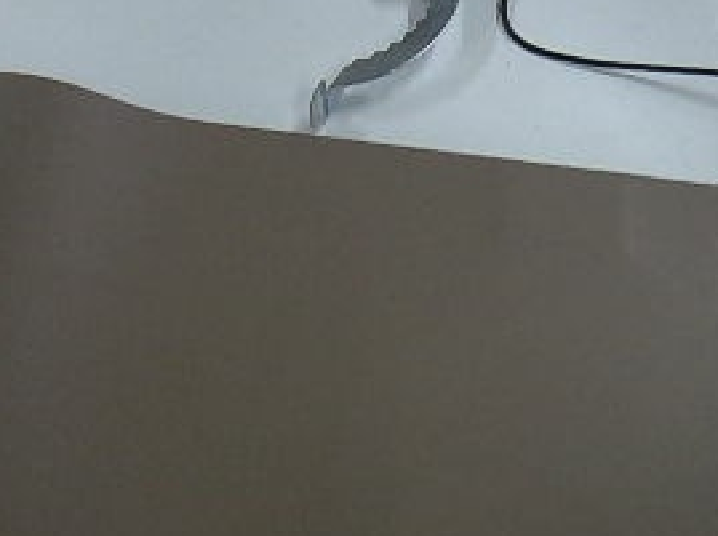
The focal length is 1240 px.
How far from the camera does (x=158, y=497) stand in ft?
1.106

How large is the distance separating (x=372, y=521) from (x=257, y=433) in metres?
0.042

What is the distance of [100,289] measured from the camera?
377 mm

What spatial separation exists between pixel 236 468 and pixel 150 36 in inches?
11.60

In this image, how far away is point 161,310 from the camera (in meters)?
0.373

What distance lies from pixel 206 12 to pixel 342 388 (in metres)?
0.287

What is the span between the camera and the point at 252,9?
23.47 inches

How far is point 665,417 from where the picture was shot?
1.160 feet

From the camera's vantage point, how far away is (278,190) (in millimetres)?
400

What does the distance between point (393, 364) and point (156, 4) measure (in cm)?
29.3

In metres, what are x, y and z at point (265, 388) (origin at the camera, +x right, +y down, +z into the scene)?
(-0.026, 0.034, 0.358)

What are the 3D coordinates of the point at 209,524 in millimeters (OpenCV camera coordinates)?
(-39, 68, 333)

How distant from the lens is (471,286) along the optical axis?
14.97 inches

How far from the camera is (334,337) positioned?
368 millimetres

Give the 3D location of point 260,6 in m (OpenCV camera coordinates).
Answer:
(-0.044, -0.120, 0.596)

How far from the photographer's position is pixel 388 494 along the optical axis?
1.110 feet

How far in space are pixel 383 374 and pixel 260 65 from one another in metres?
0.251
